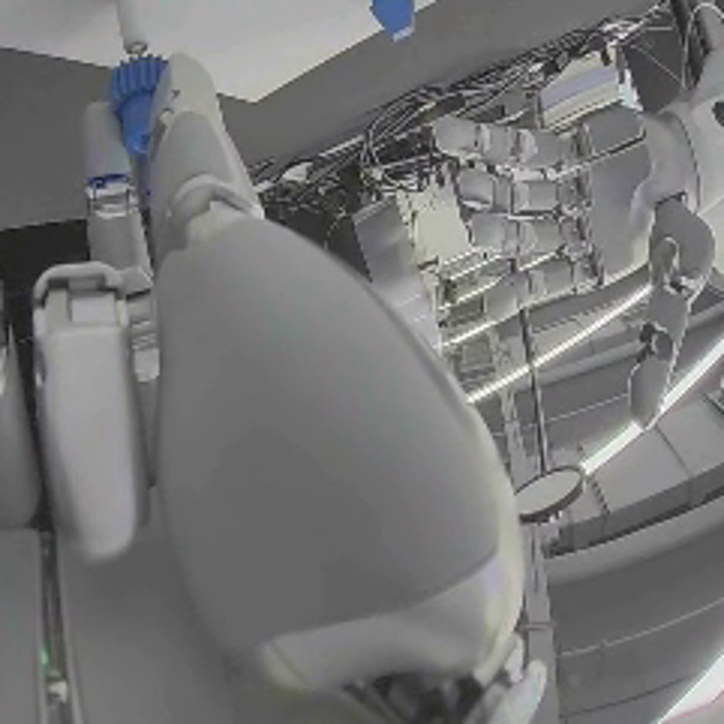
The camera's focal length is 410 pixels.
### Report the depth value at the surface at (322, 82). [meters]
0.280m

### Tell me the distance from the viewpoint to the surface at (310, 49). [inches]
7.9in

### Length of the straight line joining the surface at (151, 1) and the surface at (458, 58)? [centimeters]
35.3cm

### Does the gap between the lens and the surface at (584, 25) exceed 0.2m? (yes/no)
yes

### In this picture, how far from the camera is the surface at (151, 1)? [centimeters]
9.9cm

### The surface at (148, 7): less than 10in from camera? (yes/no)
yes

